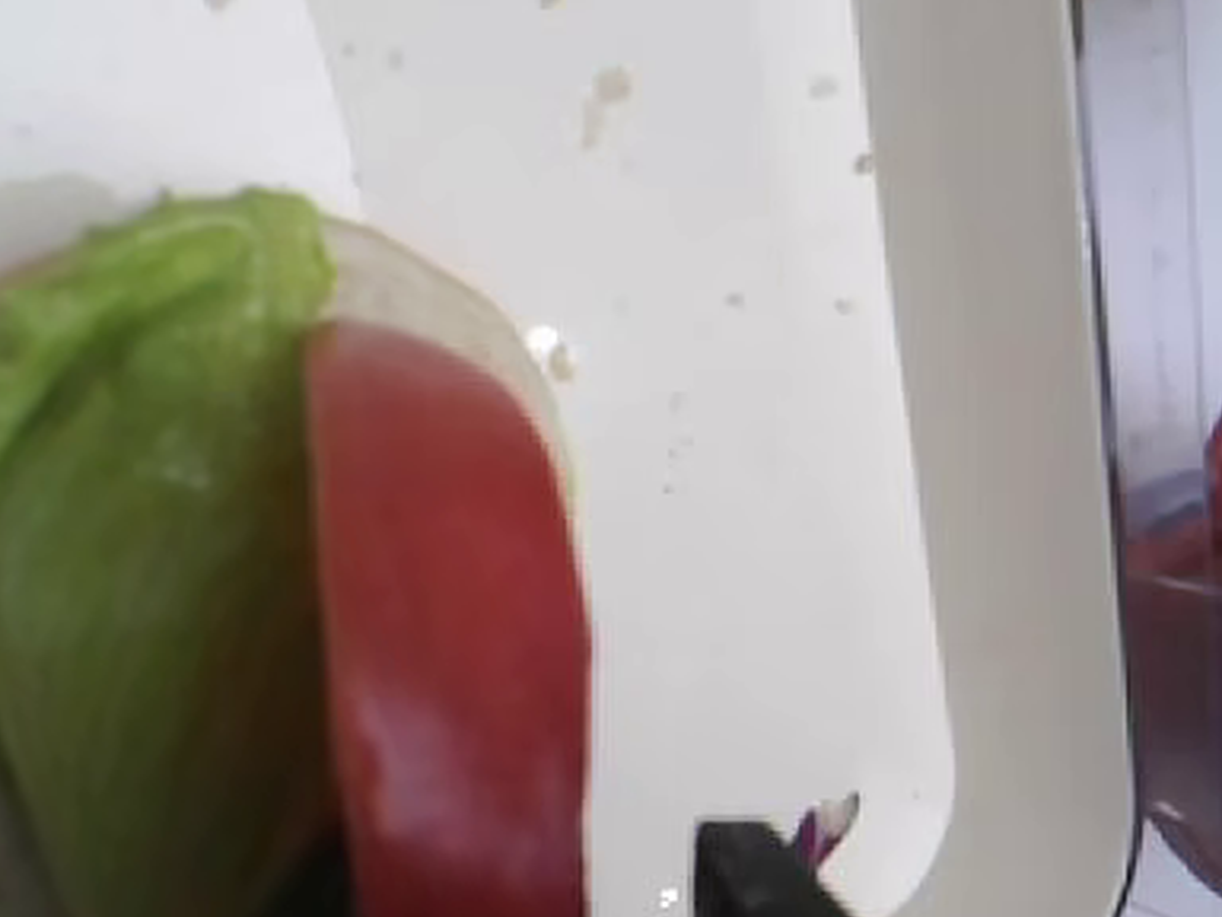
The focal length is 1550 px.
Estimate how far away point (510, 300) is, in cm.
16.6
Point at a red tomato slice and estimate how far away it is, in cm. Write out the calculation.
Pixel: (453, 597)
Edge pixels: (355, 870), (584, 852)
Apparent span = √((584 − 355)² + (870 − 852)²) = 230 px
Real span ≈ 1.4 cm
Distance = focal length × real span ÷ apparent span = 1550 × 1.4 ÷ 230 = 9.4 cm
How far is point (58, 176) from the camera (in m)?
0.137
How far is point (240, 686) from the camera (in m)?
0.122
